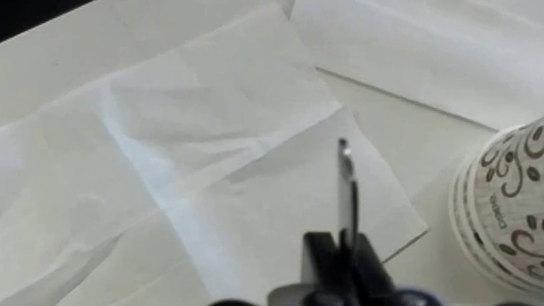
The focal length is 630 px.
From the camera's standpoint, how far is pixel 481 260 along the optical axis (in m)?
0.33

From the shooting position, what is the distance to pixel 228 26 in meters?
0.35

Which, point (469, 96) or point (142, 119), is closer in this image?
point (142, 119)

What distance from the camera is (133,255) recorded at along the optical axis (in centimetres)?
29.2

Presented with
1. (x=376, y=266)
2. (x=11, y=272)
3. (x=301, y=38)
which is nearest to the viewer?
(x=376, y=266)

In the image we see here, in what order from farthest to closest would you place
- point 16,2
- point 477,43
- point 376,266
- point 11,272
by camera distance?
point 16,2 > point 477,43 > point 11,272 > point 376,266

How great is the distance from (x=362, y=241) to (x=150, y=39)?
0.22 meters

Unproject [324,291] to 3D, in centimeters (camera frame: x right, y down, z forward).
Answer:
(1.1, 2.9, 13.1)

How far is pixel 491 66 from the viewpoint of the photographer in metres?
0.39

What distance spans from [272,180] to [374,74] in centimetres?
9.1

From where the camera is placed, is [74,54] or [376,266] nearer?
[376,266]

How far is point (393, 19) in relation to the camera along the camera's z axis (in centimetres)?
38.1

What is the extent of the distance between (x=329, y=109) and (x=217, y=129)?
0.210 feet

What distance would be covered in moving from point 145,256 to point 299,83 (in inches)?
5.06

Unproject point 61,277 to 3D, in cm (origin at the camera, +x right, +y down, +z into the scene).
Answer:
(-9.8, 5.8, 28.0)

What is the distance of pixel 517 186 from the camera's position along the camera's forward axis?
299mm

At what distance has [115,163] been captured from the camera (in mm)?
307

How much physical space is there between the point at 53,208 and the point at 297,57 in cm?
15.6

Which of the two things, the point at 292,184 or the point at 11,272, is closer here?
the point at 11,272

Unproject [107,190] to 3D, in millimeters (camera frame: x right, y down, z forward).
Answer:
(-81, 18, 301)

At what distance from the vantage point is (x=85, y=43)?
0.33 meters

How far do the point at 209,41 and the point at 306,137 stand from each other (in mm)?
75

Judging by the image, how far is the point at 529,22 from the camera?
0.41 m
